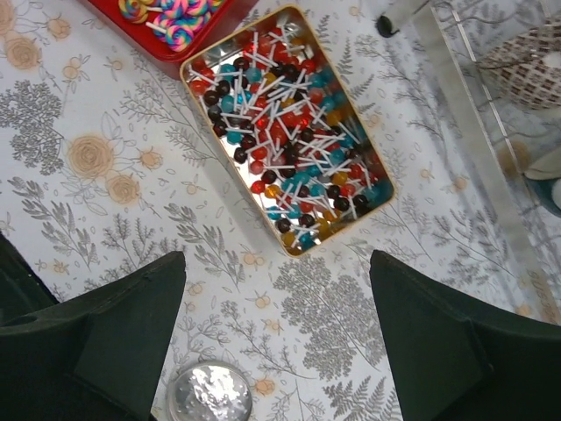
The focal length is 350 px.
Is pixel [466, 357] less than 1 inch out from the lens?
No.

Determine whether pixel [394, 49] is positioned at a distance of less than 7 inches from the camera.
No.

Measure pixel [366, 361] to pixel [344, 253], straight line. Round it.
5 inches.

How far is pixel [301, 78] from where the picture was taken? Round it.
12 inches.

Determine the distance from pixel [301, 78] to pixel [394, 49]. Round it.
4 inches.

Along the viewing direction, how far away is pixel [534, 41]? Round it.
12 inches.

